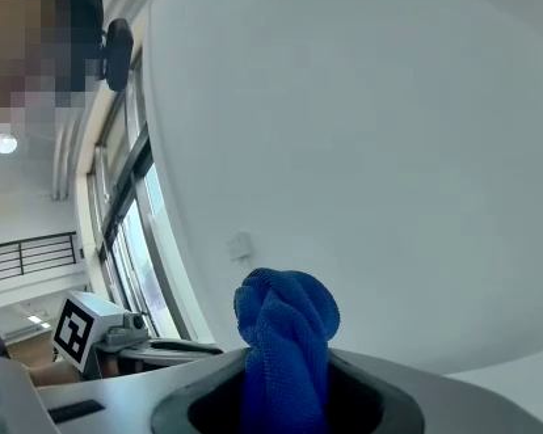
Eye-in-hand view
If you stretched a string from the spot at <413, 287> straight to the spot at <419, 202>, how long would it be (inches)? 8.4 in
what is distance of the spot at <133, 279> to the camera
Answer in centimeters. 205.0 cm
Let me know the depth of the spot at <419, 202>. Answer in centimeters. 39.9 cm
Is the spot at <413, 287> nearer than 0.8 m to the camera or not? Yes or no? yes
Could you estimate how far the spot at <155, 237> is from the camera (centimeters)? 171.0 cm
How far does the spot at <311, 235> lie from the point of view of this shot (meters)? 0.561 m
